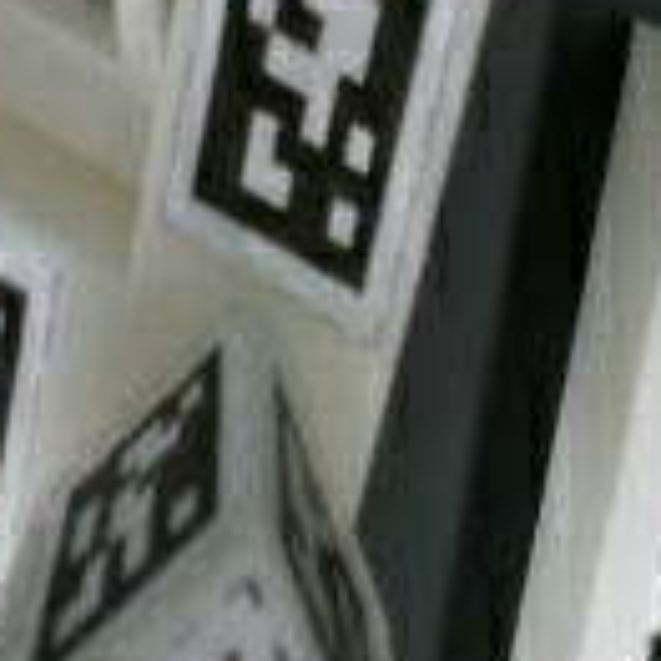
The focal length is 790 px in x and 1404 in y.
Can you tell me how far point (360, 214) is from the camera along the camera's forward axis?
3.43 inches

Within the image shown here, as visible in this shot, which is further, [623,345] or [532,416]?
[532,416]

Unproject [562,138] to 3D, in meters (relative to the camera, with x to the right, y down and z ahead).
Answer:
(0.054, -0.025, 0.193)

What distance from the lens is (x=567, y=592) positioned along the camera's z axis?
19.6 cm

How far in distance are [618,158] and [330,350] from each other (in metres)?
0.12

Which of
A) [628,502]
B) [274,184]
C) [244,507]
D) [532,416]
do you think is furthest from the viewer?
[532,416]

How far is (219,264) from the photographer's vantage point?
0.09 meters

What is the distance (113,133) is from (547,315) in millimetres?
135

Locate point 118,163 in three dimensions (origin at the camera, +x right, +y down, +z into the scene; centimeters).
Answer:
(-2.6, -1.2, 9.6)

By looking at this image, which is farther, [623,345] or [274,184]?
[623,345]

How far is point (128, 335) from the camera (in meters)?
0.09

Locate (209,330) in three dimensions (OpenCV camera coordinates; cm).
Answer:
(-1.3, 0.0, 8.8)

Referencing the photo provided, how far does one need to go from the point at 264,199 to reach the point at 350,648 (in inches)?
1.12

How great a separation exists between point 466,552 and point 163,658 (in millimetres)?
166

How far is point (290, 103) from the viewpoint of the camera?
0.08 meters

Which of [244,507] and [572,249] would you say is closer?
[244,507]

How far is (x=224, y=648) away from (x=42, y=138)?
5.1 cm

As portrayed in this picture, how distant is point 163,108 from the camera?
8.3 cm

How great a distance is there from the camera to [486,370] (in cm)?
20.6

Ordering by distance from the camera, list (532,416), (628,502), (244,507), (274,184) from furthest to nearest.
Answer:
(532,416) → (628,502) → (274,184) → (244,507)

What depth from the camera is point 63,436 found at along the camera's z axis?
92mm

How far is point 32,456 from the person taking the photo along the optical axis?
0.304ft
